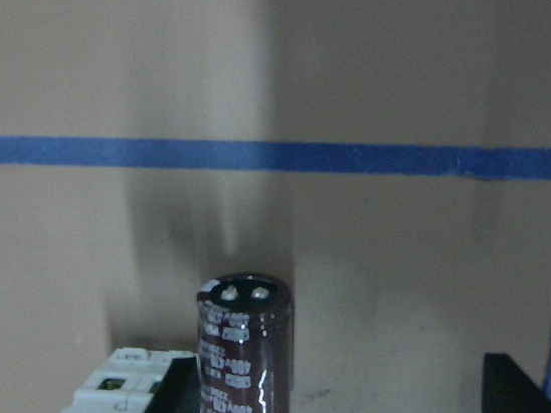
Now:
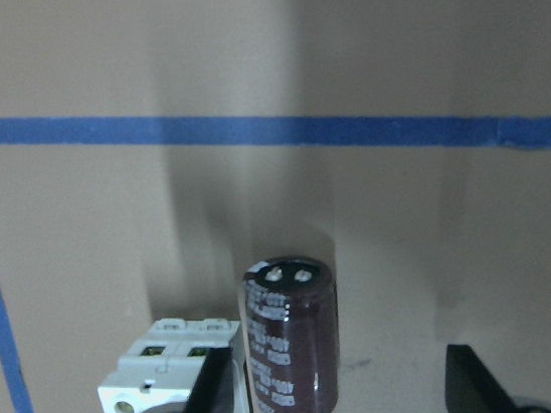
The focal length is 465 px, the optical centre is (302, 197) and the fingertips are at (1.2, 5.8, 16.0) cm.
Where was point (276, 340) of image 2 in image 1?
[236, 362]
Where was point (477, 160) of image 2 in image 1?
[437, 188]
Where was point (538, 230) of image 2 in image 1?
[499, 257]
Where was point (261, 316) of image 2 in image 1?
[221, 338]
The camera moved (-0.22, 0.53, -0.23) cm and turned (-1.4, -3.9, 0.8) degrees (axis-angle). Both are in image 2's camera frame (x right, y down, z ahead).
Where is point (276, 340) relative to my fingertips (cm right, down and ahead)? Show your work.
In image 1: (236, 362)
Lens distortion: small
Corrected for the turn = (236, 362) rotated by (1.4, 3.9, -0.8) degrees = (271, 349)
Parallax in y = 349 - 340 = 9 px, too small to triangulate
Estimated depth: about 16.2 cm
Right of the camera = (x - centre x) * depth / focal length = (276 - 302) * 16.2 / 465 = -0.9 cm
Down from the camera = (y - centre y) * depth / focal length = (340 - 197) * 16.2 / 465 = 5.0 cm
Offset = (right, down, depth) - fingertips = (-0.9, 5.0, 16.2) - (1.2, 5.8, 16.0) = (-2.1, -0.8, 0.2) cm
Would closing now pinch that exact spot? maybe
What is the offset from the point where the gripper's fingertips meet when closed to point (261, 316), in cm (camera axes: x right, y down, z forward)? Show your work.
In image 1: (221, 338)
Lens distortion: small
Corrected for the turn = (221, 338) rotated by (1.4, 3.9, -0.8) degrees = (256, 325)
Parallax in y = 325 - 316 = 9 px, too small to triangulate
Estimated depth: about 16.2 cm
Right of the camera = (x - centre x) * depth / focal length = (261 - 302) * 16.2 / 465 = -1.4 cm
Down from the camera = (y - centre y) * depth / focal length = (316 - 197) * 16.2 / 465 = 4.1 cm
Offset = (right, down, depth) - fingertips = (-1.4, 4.1, 16.2) - (1.2, 5.8, 16.0) = (-2.6, -1.7, 0.2) cm
Would closing now pinch that exact spot? maybe
